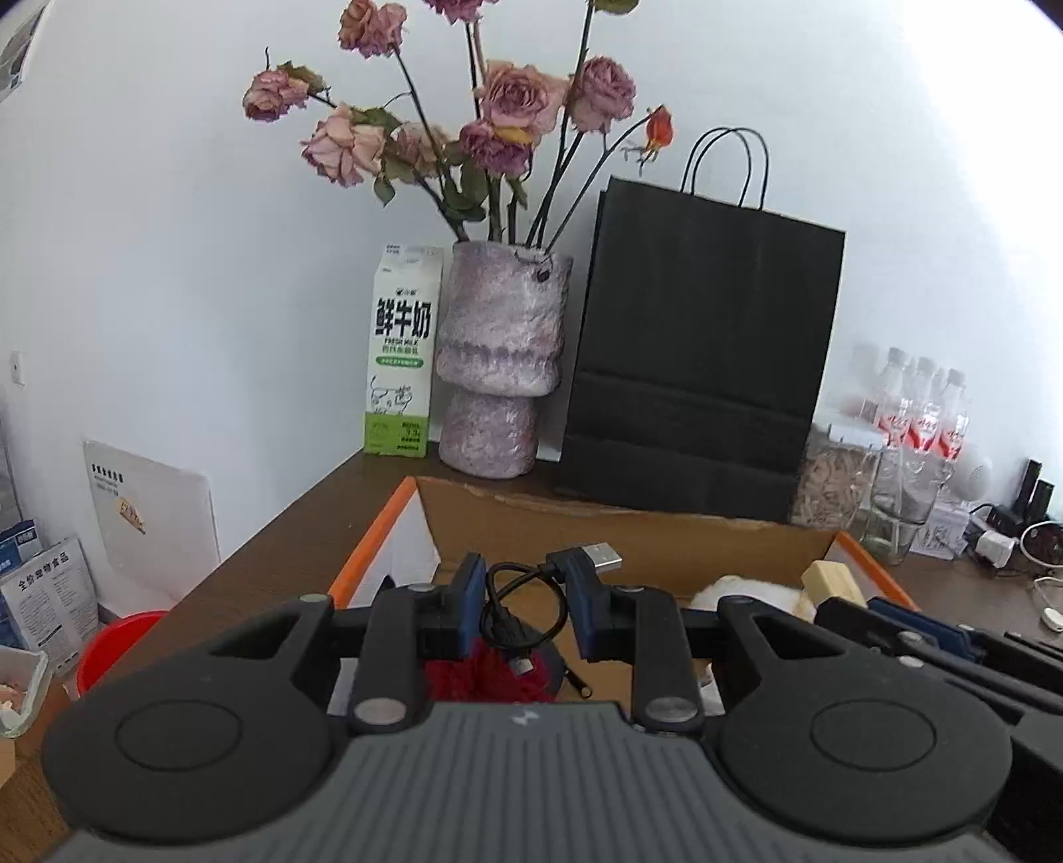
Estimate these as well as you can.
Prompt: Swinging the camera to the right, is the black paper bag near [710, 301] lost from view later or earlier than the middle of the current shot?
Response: Later

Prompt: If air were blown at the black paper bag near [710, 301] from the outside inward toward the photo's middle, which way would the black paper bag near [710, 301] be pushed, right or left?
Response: Left

